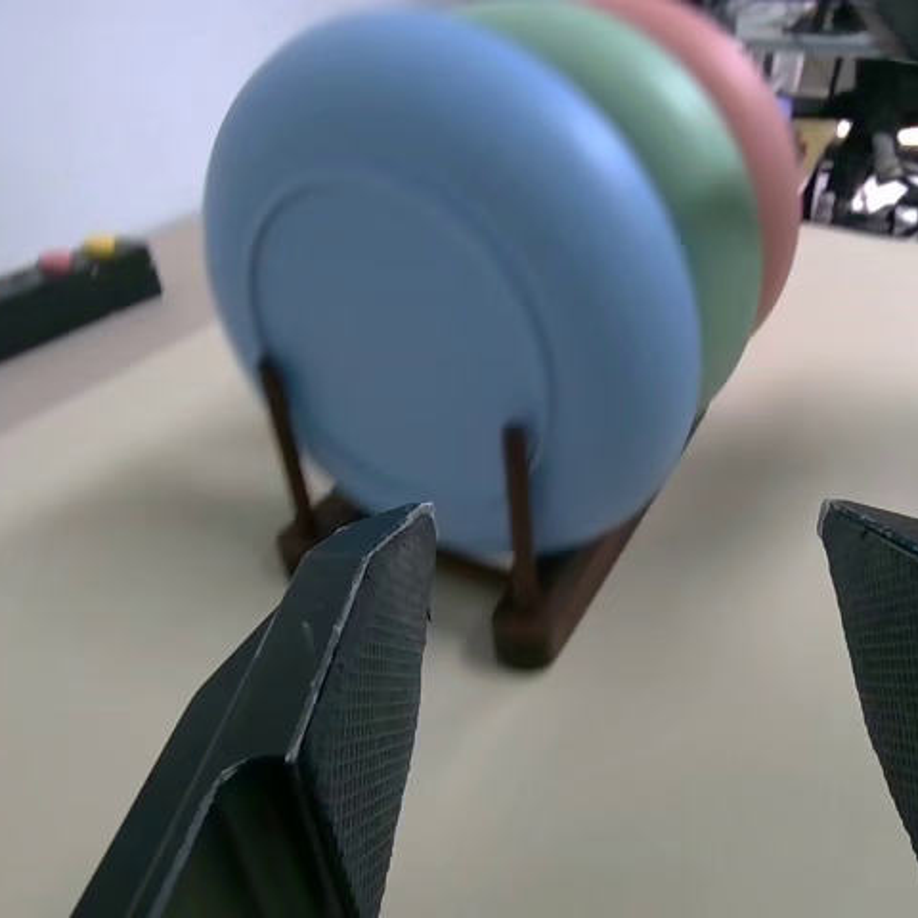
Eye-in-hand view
i need the depth for the blue plate located at (454, 305)
Tell me briefly. Looks like 21.1 cm.
To pick up the blue plate located at (454, 305), how wide is it across? Tell me briefly. Approximately 16.9 cm.
